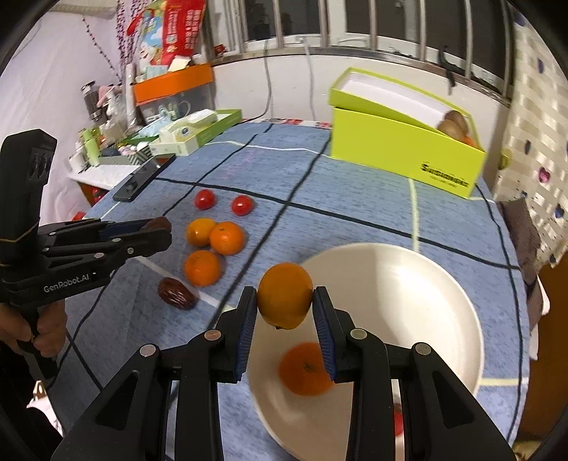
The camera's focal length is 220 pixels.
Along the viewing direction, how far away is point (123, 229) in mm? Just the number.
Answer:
153
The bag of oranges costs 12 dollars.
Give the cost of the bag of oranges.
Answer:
12 dollars
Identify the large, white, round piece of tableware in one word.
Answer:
plate
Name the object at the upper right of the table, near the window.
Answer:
lime green box
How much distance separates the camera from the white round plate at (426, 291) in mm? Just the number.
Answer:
169
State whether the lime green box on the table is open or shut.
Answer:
open
